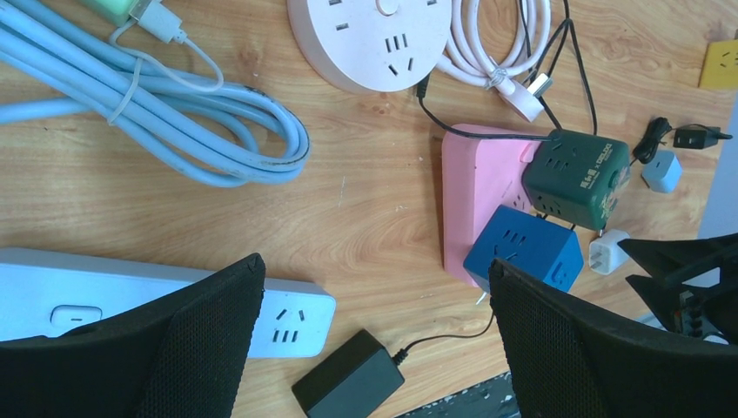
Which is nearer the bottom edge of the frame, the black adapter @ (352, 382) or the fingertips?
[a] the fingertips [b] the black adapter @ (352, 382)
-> b
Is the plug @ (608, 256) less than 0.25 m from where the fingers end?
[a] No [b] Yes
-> a
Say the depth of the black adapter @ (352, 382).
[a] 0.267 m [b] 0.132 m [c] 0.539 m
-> a
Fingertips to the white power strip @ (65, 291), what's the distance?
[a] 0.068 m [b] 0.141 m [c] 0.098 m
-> b
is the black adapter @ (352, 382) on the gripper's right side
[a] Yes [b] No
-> b
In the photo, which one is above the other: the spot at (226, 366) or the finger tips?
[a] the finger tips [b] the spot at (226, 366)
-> a
